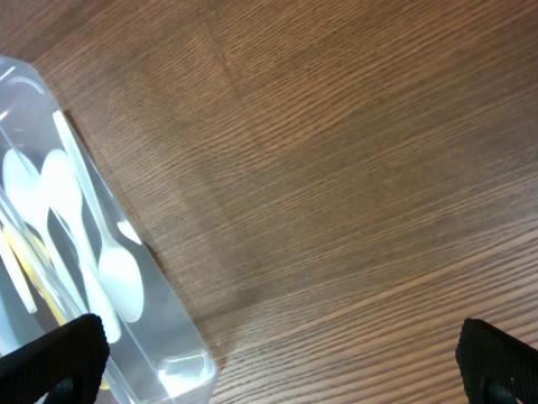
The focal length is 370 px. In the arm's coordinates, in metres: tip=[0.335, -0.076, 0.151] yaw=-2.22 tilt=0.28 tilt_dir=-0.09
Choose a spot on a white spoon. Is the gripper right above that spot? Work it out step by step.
White spoon: pixel (119, 271)
Spot straight below the gripper: (318, 207)
Error right in the image ≈ -0.155 m
Error up in the image ≈ -0.056 m
Image right, in the arm's axes = (cos(yaw), sin(yaw)) = (cos(-2.22), sin(-2.22)) = (-0.605, -0.797)
Image up, in the arm's axes = (-sin(yaw), cos(yaw)) = (0.797, -0.605)
Move = error right × image right + error up × image up = -0.155 × (-0.605, -0.797) + (-0.056) × (0.797, -0.605) = (0.049, 0.157) m
Goal = tip + move = (0.335, -0.076) + (0.049, 0.157) = (0.384, 0.081) m
Length of the move = √(0.049² + 0.157²) = 0.164 m
Lined up (within 0.02 m)? 0.164 ≥ 0.02, so no
